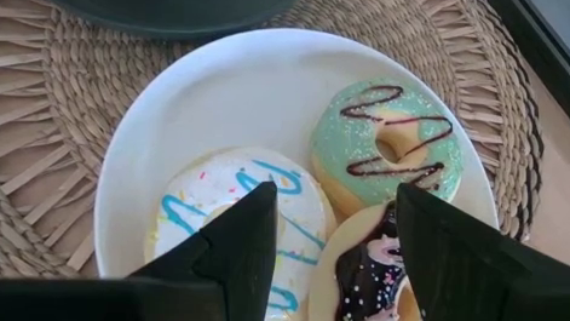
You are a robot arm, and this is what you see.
Let me know the depth of the white plate at <216, 96>.

21.3 centimeters.

Is the gap between the camera and the spot at pixel <168, 15> smaller than 15 centimeters?

No.

Depth-wise, which is further back, the spot at pixel <432, 248> or the spot at pixel <11, 4>?

The spot at pixel <11, 4>.

What's the range from the camera to the spot at pixel <471, 40>?

28.4 centimeters.

In this picture, how far from the camera is the spot at pixel <32, 168>?

19.1 centimeters.

Between the spot at pixel <16, 86> and the spot at pixel <517, 282>, which is at greater depth?

The spot at pixel <16, 86>.

How far is the white plate at <216, 96> away from the spot at pixel <11, 4>?

12.6 centimeters.

Please determine how far apart the spot at pixel <16, 86> and the spot at pixel <432, 248> are.

21.3 centimeters.

